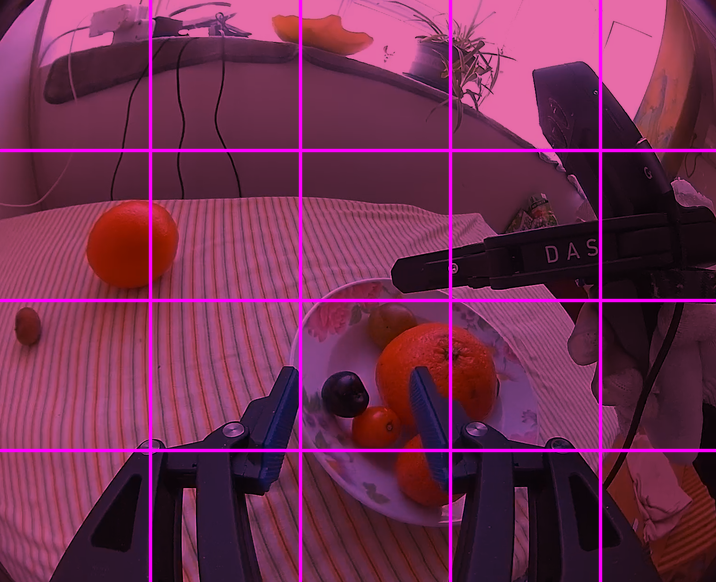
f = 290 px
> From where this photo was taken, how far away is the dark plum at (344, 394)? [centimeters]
13.5
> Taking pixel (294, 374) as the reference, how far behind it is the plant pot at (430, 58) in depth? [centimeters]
32.5
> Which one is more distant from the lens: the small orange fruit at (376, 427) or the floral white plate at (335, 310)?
floral white plate
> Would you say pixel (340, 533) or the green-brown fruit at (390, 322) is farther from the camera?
green-brown fruit at (390, 322)
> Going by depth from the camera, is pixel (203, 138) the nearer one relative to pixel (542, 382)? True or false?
false
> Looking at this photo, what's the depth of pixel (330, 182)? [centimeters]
51.0
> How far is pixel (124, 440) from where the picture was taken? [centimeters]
10.5
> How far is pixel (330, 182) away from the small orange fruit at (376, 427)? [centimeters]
46.5
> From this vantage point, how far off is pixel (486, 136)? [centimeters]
54.2
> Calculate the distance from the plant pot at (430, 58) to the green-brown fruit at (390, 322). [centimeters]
55.3
